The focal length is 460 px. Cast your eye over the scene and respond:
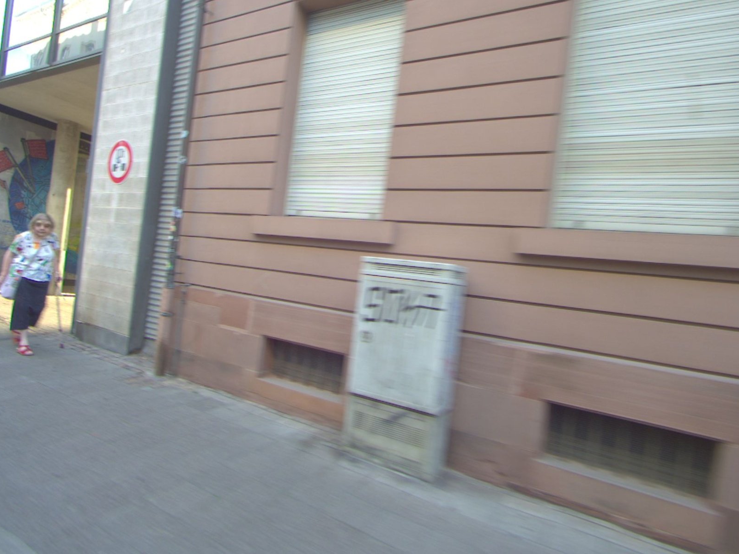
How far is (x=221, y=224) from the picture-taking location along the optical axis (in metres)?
5.07

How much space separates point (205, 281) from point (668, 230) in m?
4.38

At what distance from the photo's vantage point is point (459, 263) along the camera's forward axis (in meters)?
3.63

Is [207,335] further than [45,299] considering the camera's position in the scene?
No

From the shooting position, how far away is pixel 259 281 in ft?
15.5

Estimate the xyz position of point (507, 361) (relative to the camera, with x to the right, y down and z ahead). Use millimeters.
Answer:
(1018, 598, 3365)

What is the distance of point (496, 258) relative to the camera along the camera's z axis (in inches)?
138

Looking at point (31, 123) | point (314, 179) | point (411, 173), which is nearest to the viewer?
point (411, 173)

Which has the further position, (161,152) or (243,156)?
(161,152)

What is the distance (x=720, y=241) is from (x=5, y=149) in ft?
44.8

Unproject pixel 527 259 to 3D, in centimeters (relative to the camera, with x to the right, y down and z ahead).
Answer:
(117, -12, 341)

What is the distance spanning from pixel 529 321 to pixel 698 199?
4.37ft

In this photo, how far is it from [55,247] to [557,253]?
5.92 meters

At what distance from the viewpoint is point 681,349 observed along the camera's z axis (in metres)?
2.90

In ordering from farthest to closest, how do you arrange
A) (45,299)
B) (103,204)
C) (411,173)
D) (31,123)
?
(31,123)
(103,204)
(45,299)
(411,173)

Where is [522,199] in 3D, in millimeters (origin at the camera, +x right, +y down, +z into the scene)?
(1143, -558, 3451)

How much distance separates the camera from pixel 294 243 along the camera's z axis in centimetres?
453

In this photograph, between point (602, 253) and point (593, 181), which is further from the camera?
point (593, 181)

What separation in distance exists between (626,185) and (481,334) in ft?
4.78

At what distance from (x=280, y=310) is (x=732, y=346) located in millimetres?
3503

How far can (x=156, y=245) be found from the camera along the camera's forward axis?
6030 millimetres

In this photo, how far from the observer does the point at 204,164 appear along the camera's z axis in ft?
17.3

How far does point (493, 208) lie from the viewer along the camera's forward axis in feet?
11.7
